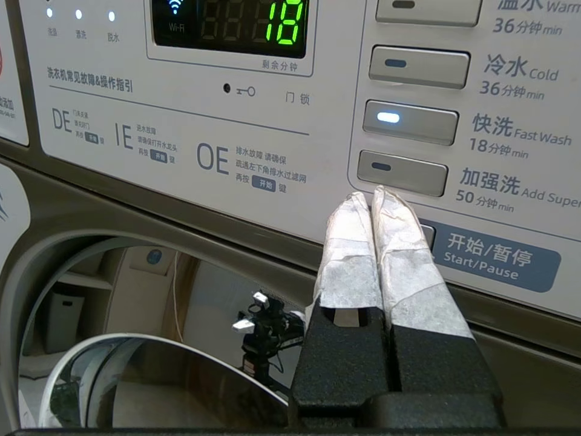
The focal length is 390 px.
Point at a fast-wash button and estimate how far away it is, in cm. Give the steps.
Position in the image: (418, 176)
Opposite edges: (358, 164), (445, 182)
Apparent size = √((445 − 358)² + (182 − 164)²) = 89 px
Physical size ≈ 3.3 cm
Distance from the camera = focal length × physical size / apparent size = 390 × 3.3 / 89 = 14.5 cm
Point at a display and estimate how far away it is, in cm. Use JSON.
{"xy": [241, 26], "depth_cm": 15.6}
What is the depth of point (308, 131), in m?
0.156
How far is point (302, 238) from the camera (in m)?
0.173
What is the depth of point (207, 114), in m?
0.176
